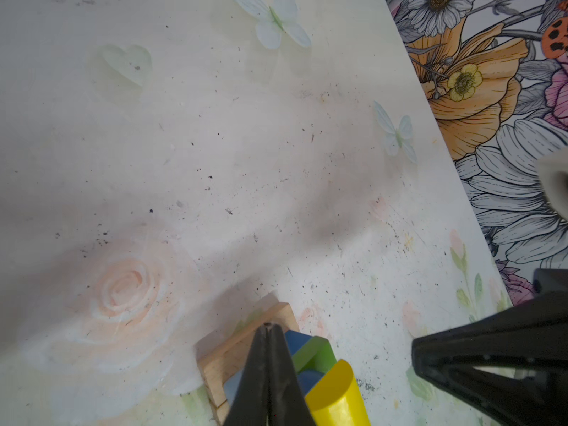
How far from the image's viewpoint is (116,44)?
171mm

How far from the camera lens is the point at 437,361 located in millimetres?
135

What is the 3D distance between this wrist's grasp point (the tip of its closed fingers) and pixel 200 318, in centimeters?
9.1

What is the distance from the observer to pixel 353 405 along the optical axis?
0.357 ft

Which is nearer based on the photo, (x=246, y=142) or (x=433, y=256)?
(x=246, y=142)

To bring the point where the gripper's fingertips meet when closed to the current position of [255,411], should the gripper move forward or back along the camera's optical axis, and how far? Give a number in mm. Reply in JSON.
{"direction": "back", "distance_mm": 36}

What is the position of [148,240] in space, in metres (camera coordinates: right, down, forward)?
(-0.092, 0.017, 0.157)

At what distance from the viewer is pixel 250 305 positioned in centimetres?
18.9

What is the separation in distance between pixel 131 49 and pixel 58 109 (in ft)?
0.233

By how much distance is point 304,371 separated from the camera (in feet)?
0.449

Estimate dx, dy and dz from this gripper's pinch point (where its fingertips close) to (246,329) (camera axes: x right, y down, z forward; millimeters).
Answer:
(-22, 32, 82)

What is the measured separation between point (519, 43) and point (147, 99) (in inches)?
24.39

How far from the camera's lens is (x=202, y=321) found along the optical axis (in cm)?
16.7

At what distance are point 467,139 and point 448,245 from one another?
27.6cm

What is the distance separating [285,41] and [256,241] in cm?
23.0

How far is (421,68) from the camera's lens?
555 millimetres

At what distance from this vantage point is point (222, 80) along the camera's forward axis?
0.218 meters

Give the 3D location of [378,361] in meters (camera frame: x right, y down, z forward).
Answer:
(0.095, 0.142, 0.256)

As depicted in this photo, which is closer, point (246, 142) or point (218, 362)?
point (218, 362)

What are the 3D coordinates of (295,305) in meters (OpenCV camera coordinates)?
(0.009, 0.076, 0.213)

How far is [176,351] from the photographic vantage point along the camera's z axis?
15.4cm

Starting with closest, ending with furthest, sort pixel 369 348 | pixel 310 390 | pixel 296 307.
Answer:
1. pixel 310 390
2. pixel 296 307
3. pixel 369 348

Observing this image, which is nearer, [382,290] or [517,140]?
[382,290]

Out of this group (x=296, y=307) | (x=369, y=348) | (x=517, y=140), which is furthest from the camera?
(x=517, y=140)

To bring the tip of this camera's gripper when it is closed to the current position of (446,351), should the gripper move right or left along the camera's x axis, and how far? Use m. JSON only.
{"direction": "right", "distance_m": 0.091}

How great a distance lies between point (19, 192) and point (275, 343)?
0.526ft

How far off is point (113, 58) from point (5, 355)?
0.183 m
